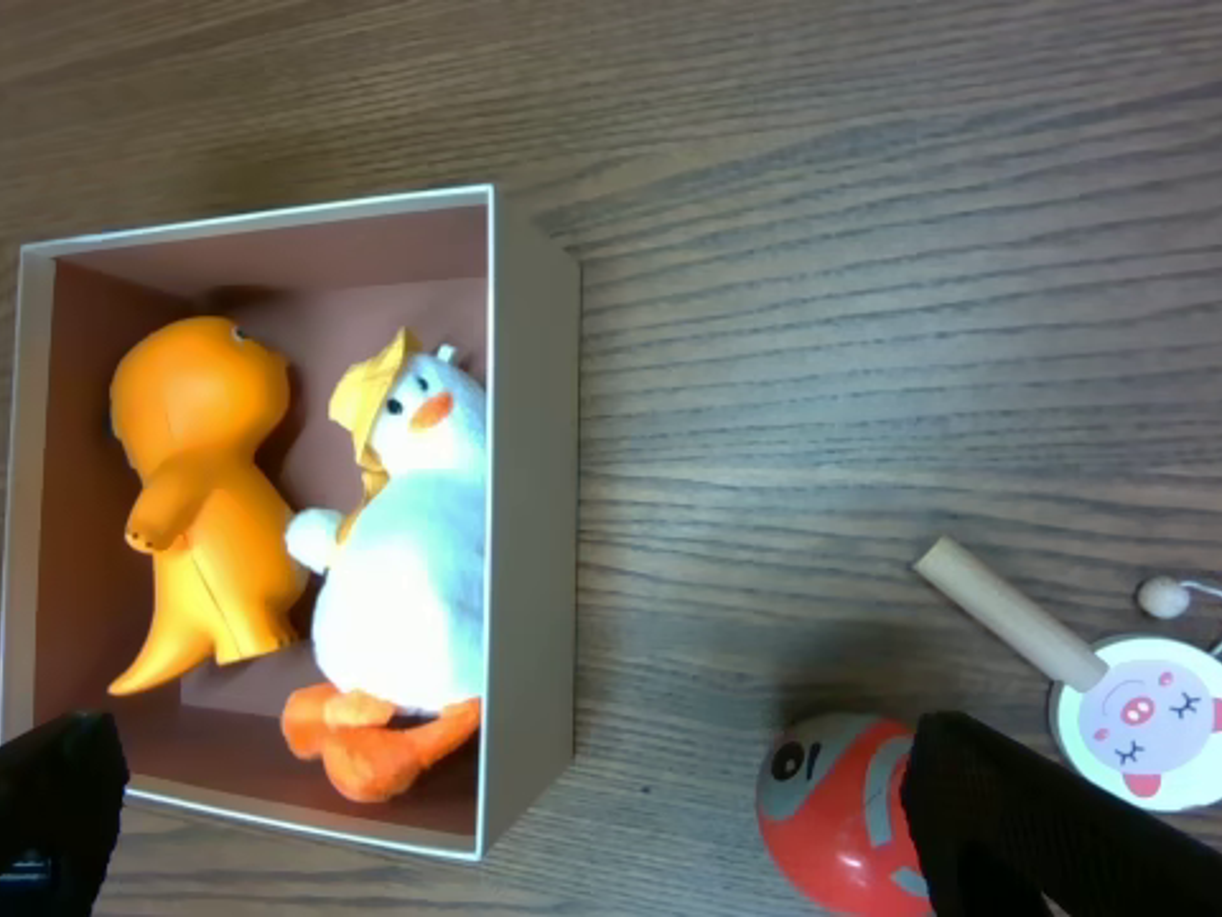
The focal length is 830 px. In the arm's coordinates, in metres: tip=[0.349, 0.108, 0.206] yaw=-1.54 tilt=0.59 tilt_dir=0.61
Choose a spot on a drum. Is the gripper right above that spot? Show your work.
Drum: pixel (1146, 719)
Where the gripper would land: (709, 584)
Offset right in the image ≈ 0.126 m
Offset up in the image ≈ -0.033 m
Image right, in the arm's axes = (cos(yaw), sin(yaw)) = (cos(-1.54), sin(-1.54)) = (0.031, -1.000)
Image up, in the arm's axes = (-sin(yaw), cos(yaw)) = (1.000, 0.031)
Move = offset right × image right + offset up × image up = 0.126 × (0.031, -1.000) + (-0.033) × (1.000, 0.031) = (-0.029, -0.127) m
New position = tip + move = (0.349, 0.108) + (-0.029, -0.127) = (0.320, -0.019) m
Distance to move = √((-0.029)² + (-0.127)²) = 0.130 m
Lined up (within 0.02 m)? 0.130 ≥ 0.02, so no
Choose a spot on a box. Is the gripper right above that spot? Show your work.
Box: pixel (535, 510)
Where the gripper would land: (709, 584)
Offset right in the image ≈ -0.050 m
Offset up in the image ≈ 0.027 m
Image right, in the arm's axes = (cos(yaw), sin(yaw)) = (cos(-1.54), sin(-1.54)) = (0.031, -1.000)
Image up, in the arm's axes = (-sin(yaw), cos(yaw)) = (1.000, 0.031)
Move = offset right × image right + offset up × image up = -0.050 × (0.031, -1.000) + 0.027 × (1.000, 0.031) = (0.025, 0.051) m
New position = tip + move = (0.349, 0.108) + (0.025, 0.051) = (0.374, 0.159) m
Distance to move = √(0.025² + 0.051²) = 0.057 m
Lined up (within 0.02 m)? 0.057 ≥ 0.02, so no
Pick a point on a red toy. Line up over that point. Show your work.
Red toy: pixel (854, 803)
Where the gripper would land: (709, 584)
Offset right in the image ≈ 0.044 m
Offset up in the image ≈ -0.052 m
Image right, in the arm's axes = (cos(yaw), sin(yaw)) = (cos(-1.54), sin(-1.54)) = (0.031, -1.000)
Image up, in the arm's axes = (-sin(yaw), cos(yaw)) = (1.000, 0.031)
Move = offset right × image right + offset up × image up = 0.044 × (0.031, -1.000) + (-0.052) × (1.000, 0.031) = (-0.051, -0.046) m
New position = tip + move = (0.349, 0.108) + (-0.051, -0.046) = (0.298, 0.062) m
Distance to move = √((-0.051)² + (-0.046)²) = 0.069 m
Lined up already (within 0.02 m)? 0.069 ≥ 0.02, so no
